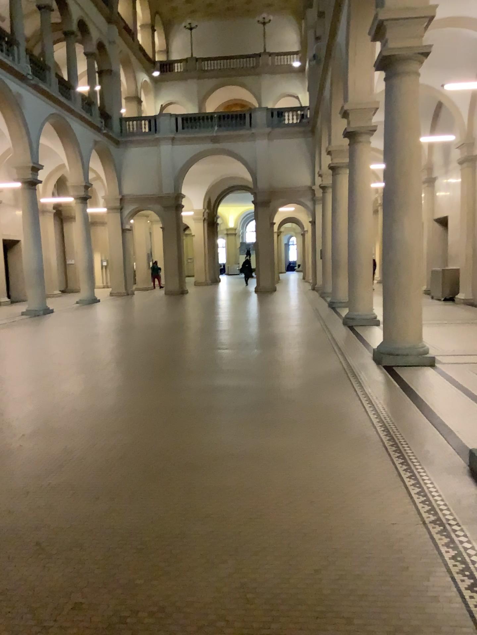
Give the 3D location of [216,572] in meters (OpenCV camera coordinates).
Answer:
(-0.11, 1.30, 2.60)

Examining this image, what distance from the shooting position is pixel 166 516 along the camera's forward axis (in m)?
3.19

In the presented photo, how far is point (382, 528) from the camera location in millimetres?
2959

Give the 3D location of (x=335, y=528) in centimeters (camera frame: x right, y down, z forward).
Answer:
(55, 123, 298)

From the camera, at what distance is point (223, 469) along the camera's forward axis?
386 cm

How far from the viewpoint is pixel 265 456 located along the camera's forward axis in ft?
13.4

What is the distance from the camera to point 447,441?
163 inches

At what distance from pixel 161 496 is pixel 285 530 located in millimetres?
903

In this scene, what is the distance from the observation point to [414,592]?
7.89 feet

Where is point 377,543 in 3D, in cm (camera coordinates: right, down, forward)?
(75, 124, 281)

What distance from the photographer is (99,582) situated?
8.30ft

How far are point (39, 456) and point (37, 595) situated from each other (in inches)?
71.6

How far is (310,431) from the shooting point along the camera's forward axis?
4562 millimetres

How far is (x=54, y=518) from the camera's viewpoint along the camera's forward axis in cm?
320
